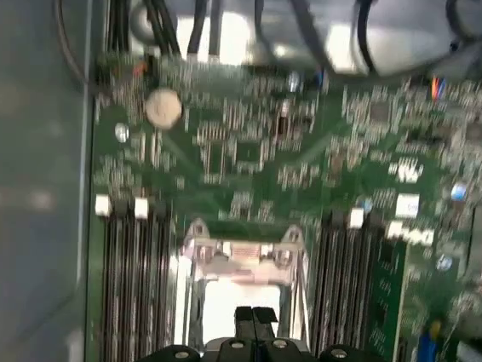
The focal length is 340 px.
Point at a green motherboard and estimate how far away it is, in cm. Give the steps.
Position in the image: (254, 152)
Edges: (90, 217), (471, 225)
Apparent size = √((471 − 90)² + (225 − 217)²) = 381 px
Actual size ≈ 22.7 cm
Distance = focal length × actual size / apparent size = 340 × 22.7 / 381 = 20.3 cm
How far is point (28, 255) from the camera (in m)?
0.14
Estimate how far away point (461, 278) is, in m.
0.20
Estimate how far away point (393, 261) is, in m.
0.18
